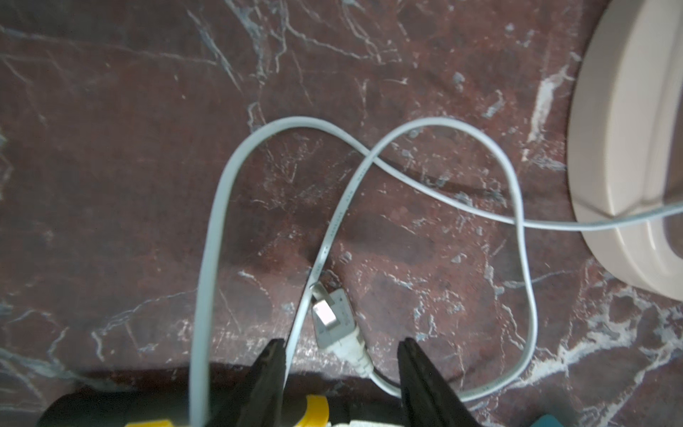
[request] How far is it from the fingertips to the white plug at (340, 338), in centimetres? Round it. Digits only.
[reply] 1
